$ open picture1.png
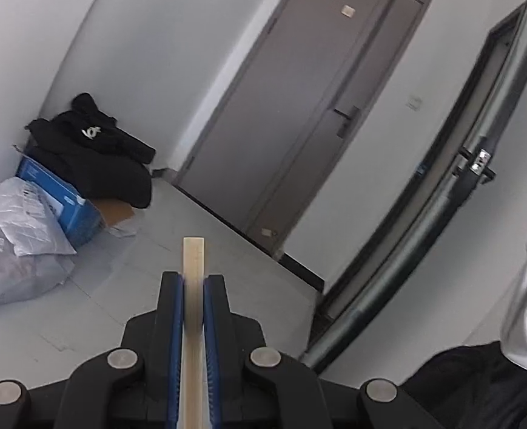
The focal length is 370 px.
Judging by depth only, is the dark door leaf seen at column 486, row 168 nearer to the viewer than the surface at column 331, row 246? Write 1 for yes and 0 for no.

1

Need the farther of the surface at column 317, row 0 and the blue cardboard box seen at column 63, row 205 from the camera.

the surface at column 317, row 0

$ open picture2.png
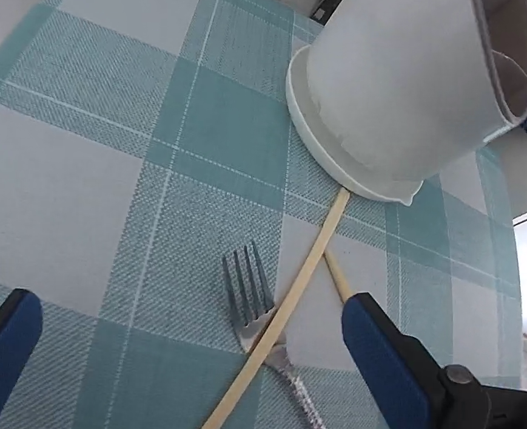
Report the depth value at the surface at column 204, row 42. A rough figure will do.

0.2 metres

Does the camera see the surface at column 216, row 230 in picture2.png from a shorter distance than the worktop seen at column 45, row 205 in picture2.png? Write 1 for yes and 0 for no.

0

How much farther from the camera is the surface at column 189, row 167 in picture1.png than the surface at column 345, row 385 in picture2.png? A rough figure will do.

2.3 metres

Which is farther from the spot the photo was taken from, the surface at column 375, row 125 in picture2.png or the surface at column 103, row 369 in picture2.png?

the surface at column 375, row 125 in picture2.png

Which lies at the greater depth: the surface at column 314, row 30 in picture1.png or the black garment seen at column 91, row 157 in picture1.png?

the surface at column 314, row 30 in picture1.png

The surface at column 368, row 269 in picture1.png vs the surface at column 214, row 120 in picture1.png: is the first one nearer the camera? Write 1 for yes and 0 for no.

1

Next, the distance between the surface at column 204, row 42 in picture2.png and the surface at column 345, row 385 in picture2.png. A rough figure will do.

0.2 metres

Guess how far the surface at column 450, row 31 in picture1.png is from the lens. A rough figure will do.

1.9 metres

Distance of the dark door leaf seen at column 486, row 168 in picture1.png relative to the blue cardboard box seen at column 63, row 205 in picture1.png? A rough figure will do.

1.2 metres

